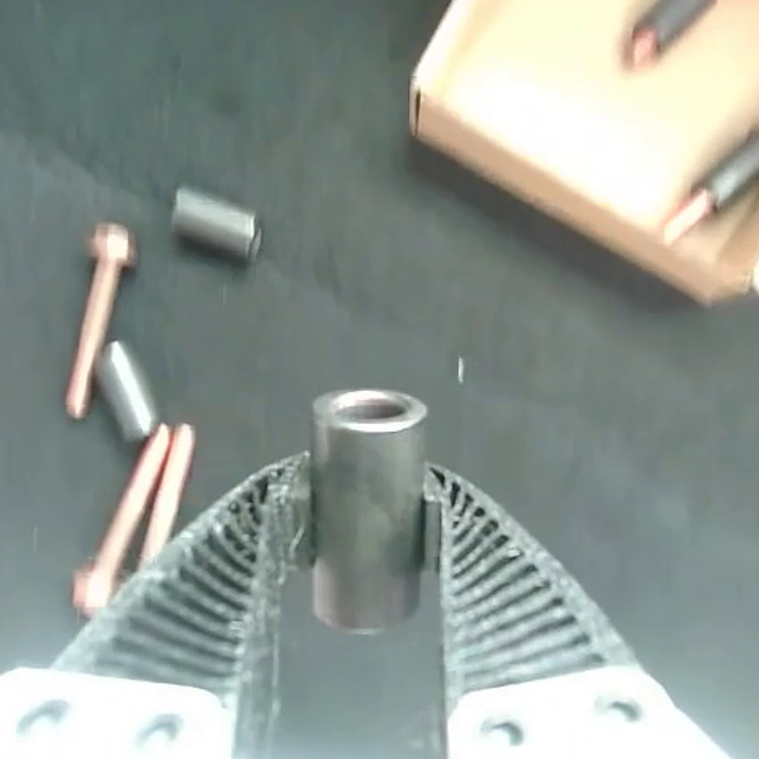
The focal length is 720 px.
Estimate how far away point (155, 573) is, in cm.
9.7
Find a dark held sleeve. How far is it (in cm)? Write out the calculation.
Position in the image: (369, 506)
Edge pixels: (364, 631), (368, 391)
Size in pixels = sqrt((368 - 364)^2 + (631 - 391)^2) = 240 px
Real size ≈ 4.2 cm
Distance = focal length * real size / size in pixels = 720 * 4.2 / 240 = 12.6 cm
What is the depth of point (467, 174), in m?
0.31
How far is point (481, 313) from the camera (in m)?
0.31
